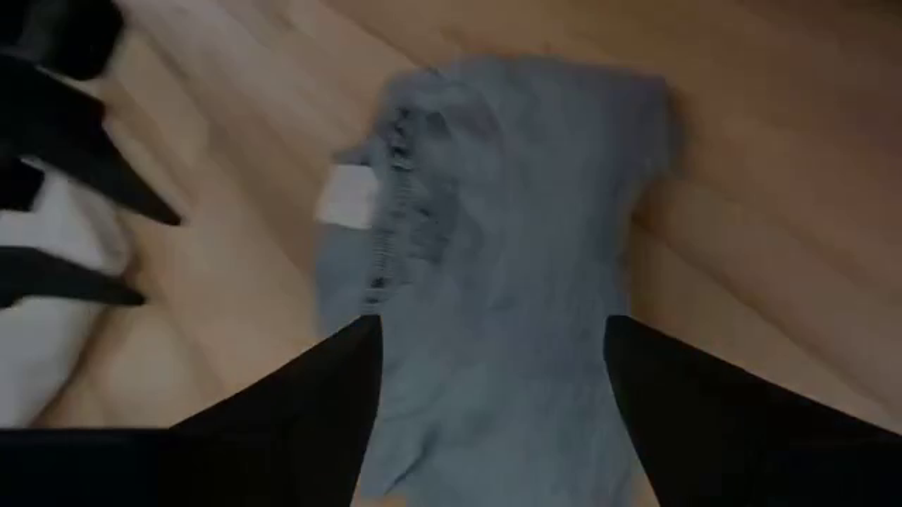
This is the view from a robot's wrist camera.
Query: Is the grey garment at pixel (515,149) left or right of the gripper, and by how much? (in inches) Tell me briefly.
Result: Looks like 0.7 inches right.
Query: Give the vertical distance between the gripper's pointing direction and the grey garment at pixel (515,149) in the hand-mounted camera view. (in inches) Answer in a sentence.
Result: I'd say 1.0 inches up.
Query: Report the distance the grey garment at pixel (515,149) lies ahead of the fingertips along the gripper's heading. (in inches) Tell me briefly.
Result: 5.0 inches from the fingertips.
